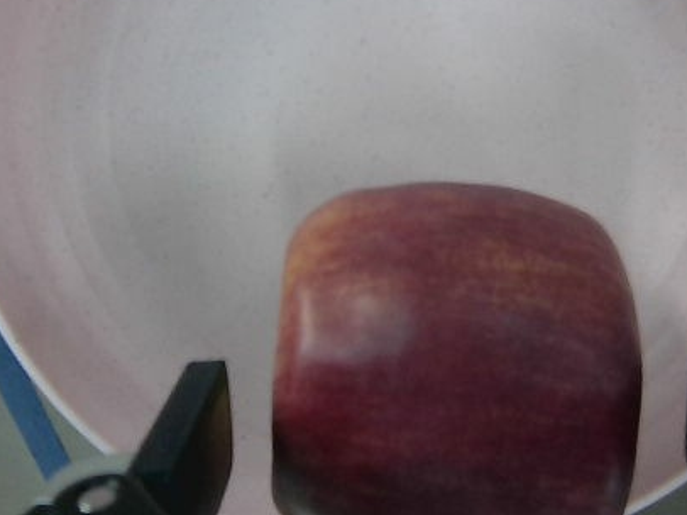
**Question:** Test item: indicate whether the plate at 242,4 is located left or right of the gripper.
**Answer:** Left.

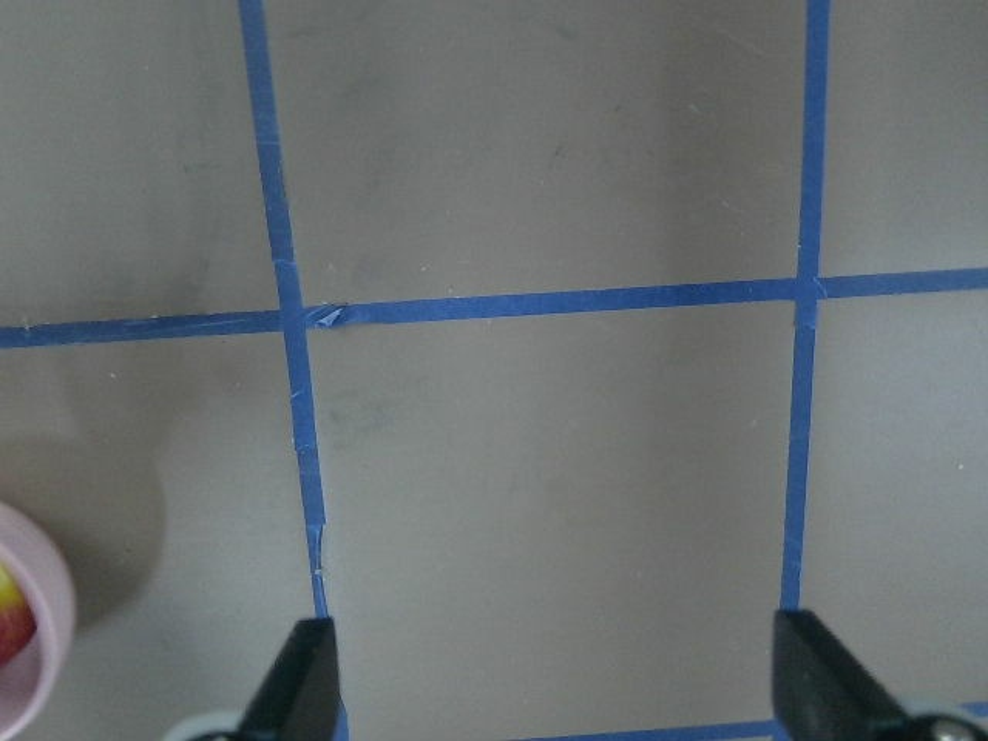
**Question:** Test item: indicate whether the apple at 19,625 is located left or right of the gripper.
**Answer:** Left.

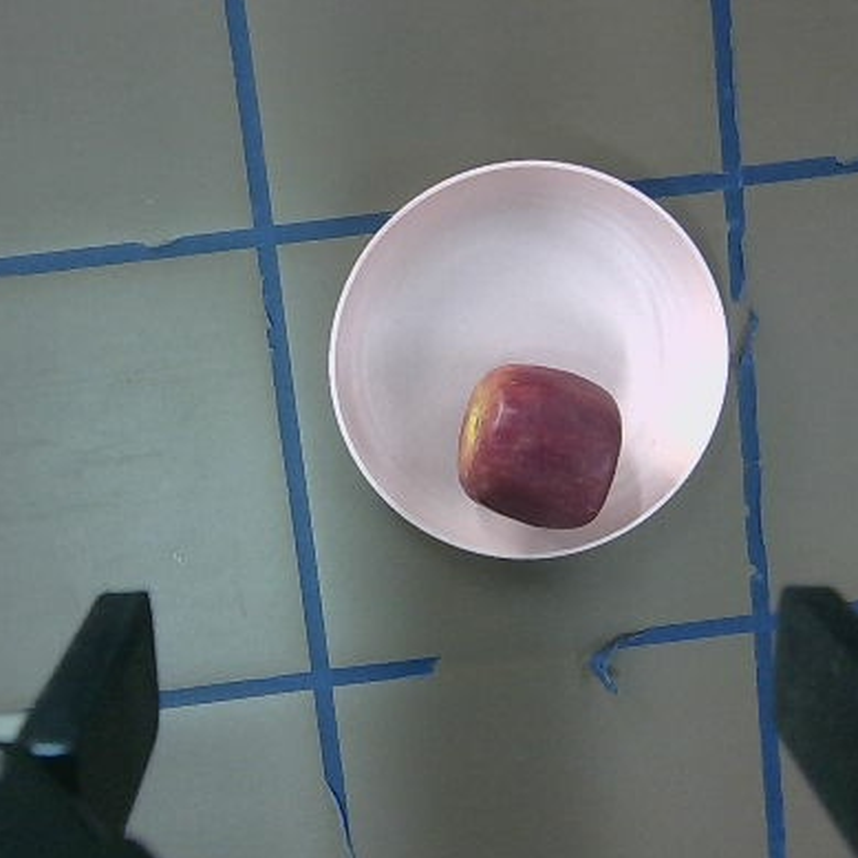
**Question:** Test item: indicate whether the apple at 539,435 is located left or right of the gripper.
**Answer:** Right.

